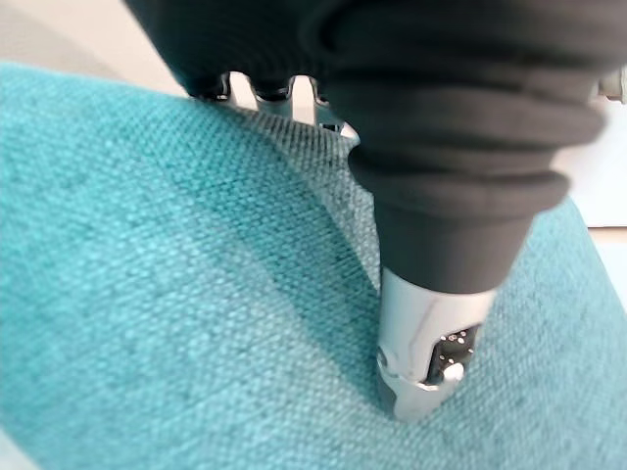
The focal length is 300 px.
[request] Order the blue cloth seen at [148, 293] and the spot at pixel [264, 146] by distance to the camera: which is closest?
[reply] The blue cloth seen at [148, 293].
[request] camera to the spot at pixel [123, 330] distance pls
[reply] 7.1 cm.
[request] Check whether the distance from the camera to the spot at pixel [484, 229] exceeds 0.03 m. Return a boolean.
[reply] True
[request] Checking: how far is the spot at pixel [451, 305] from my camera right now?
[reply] 6.4 cm.
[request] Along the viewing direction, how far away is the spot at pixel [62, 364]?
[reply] 6.6 cm.
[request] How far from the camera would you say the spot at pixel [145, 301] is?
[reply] 7.4 cm.
